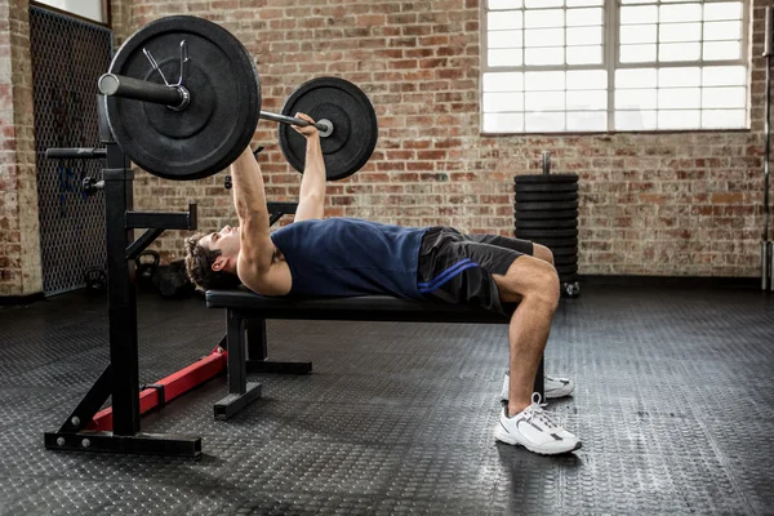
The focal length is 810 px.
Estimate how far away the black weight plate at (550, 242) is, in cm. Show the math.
Edge pixels: (517, 238), (578, 240)
True span ≈ 38.6 cm
Span in the image = sqrt((578 - 517)^2 + (240 - 238)^2) = 61 px
Distance = focal length * true span / span in the image = 810 * 38.6 / 61 = 512.6 cm
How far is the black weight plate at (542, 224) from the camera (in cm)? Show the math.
Edge pixels: (515, 224), (577, 223)
True span ≈ 39.6 cm
Span in the image = sqrt((577 - 515)^2 + (224 - 223)^2) = 62 px
Distance = focal length * true span / span in the image = 810 * 39.6 / 62 = 517.4 cm
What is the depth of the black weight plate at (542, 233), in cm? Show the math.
Edge pixels: (514, 234), (578, 233)
True span ≈ 40.1 cm
Span in the image = sqrt((578 - 514)^2 + (234 - 233)^2) = 64 px
Distance = focal length * true span / span in the image = 810 * 40.1 / 64 = 507.5 cm
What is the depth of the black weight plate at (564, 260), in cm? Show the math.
Edge pixels: (553, 259), (578, 261)
True span ≈ 15.5 cm
Span in the image = sqrt((578 - 553)^2 + (261 - 259)^2) = 25 px
Distance = focal length * true span / span in the image = 810 * 15.5 / 25 = 502.2 cm
